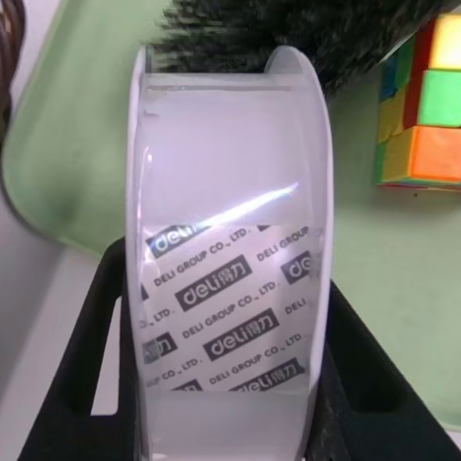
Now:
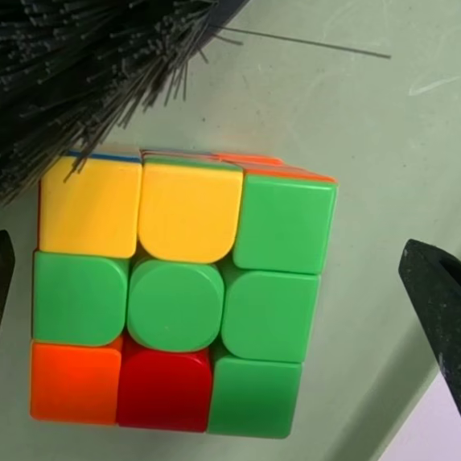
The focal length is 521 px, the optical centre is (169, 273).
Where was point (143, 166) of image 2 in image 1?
out of view
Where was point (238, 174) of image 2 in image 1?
out of view
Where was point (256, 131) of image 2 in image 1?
out of view
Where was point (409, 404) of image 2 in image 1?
out of view
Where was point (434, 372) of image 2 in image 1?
out of view
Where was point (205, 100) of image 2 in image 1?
out of view
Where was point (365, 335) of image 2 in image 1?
out of view
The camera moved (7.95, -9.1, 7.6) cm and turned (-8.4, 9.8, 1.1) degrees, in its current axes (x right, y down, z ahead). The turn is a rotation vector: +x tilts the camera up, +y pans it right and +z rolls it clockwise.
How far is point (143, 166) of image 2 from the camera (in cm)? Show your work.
Same point in image 1: out of view, so can't triangulate
Depth ≈ 9.2 cm
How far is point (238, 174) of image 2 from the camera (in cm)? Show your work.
Same point in image 1: out of view, so can't triangulate
Depth ≈ 9.4 cm
